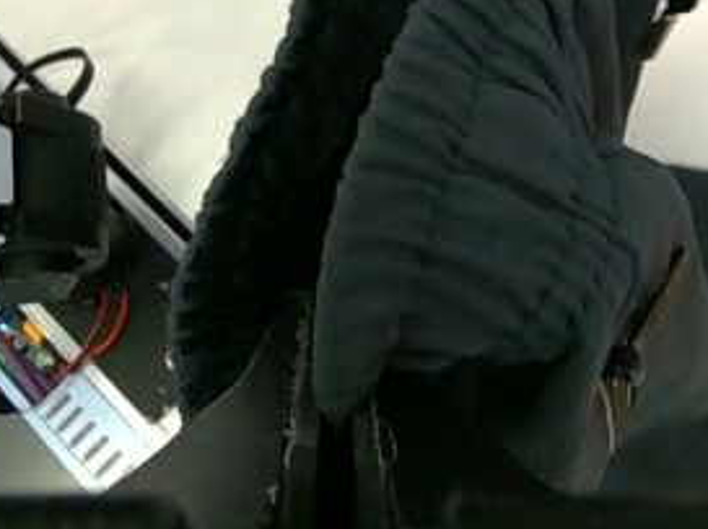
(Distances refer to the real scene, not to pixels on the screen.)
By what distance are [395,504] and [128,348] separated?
499mm

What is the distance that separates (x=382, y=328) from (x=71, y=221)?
1.157 feet

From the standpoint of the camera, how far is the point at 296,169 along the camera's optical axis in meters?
0.146

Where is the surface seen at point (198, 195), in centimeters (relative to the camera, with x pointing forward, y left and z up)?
(57.7, 8.9, 4.0)

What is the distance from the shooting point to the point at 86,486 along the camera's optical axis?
548mm

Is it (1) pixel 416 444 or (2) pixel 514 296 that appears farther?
(2) pixel 514 296

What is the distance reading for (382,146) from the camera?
0.397 feet

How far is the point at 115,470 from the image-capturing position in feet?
1.795

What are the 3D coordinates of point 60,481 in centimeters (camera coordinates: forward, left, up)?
(55.4, 15.8, -11.6)

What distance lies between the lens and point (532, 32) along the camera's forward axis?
0.451 feet

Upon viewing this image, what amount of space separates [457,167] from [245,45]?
487 mm

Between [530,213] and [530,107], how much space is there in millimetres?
14

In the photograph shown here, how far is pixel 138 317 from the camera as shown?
56.2 centimetres

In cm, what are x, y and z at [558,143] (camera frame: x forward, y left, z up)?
(14.0, -2.8, 1.7)

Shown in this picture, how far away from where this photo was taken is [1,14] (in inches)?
24.38

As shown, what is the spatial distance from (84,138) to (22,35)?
189 millimetres

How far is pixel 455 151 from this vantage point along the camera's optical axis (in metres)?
0.128

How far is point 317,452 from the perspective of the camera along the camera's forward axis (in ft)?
0.303
